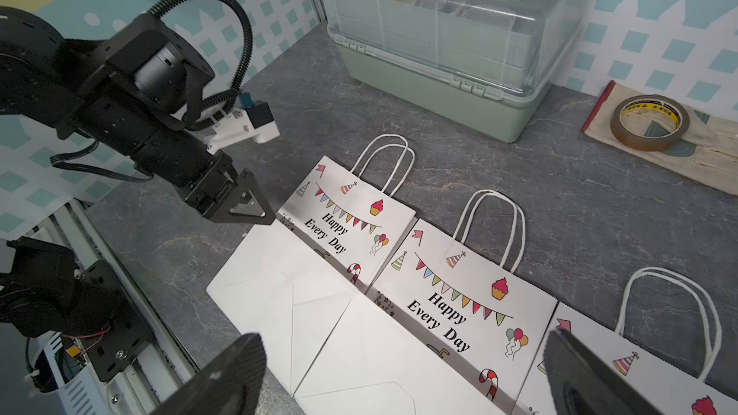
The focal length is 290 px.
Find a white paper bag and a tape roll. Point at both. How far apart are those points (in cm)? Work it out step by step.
White paper bag: at (349, 219), depth: about 47.7 cm
Tape roll: at (646, 102), depth: about 49.2 cm
Offset across the image: about 53.5 cm
Depth offset = 49.2 - 47.7 = 1.5 cm
Distance = sqrt(offset across the image^2 + depth offset^2) = sqrt(53.5^2 + 1.5^2) = 53.5 cm
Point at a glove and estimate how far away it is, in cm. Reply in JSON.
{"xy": [724, 154], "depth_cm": 44.2}
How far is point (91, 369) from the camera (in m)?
0.40
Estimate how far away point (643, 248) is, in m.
0.39
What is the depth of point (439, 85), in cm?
49.6
